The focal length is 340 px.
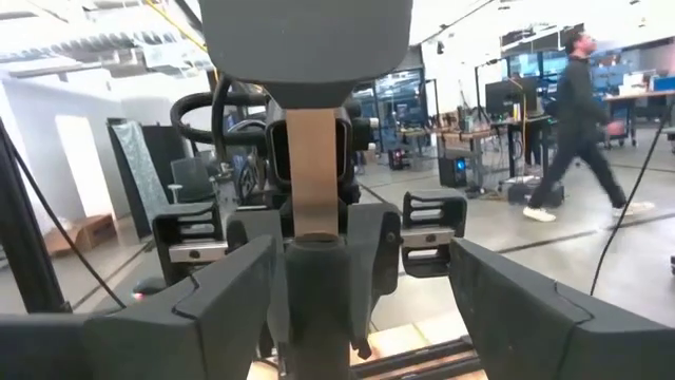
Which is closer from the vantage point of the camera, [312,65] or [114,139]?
[312,65]

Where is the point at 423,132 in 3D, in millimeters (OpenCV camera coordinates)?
(1657, -1100, 6311)

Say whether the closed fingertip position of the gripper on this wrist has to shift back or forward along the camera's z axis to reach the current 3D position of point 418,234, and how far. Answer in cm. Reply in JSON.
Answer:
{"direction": "forward", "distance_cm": 10.0}

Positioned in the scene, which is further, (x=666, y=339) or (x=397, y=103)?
(x=397, y=103)

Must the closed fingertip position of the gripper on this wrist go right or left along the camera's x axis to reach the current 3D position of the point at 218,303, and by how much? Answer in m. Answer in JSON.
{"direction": "left", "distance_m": 0.033}

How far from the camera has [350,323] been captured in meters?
0.141

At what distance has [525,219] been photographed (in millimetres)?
3597

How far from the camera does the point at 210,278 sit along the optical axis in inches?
2.85

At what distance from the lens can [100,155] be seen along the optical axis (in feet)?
17.366

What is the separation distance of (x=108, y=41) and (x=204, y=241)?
220.30 inches

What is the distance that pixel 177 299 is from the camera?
0.064 metres

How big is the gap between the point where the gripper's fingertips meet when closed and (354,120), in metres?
0.107

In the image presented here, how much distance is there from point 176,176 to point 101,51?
2.089 meters

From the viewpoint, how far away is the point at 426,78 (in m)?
6.168

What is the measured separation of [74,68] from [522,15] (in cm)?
700.8

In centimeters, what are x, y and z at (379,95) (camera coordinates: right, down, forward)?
(86.2, -183.8, 650.2)

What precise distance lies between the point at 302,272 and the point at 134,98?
643.3 cm

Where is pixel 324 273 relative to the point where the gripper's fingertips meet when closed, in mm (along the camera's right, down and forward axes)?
(-14, 14, 26)

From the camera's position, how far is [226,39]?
3.64 inches

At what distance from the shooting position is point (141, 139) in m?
4.816

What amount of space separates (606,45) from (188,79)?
6.893 metres

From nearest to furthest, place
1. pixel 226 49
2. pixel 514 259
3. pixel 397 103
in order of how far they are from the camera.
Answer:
pixel 226 49
pixel 514 259
pixel 397 103

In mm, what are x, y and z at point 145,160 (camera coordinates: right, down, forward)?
(-2648, -434, 4755)

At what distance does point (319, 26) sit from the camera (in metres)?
0.094

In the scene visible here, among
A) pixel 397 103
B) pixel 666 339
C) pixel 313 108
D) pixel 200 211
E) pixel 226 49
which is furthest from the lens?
pixel 397 103

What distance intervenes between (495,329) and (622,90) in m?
7.452
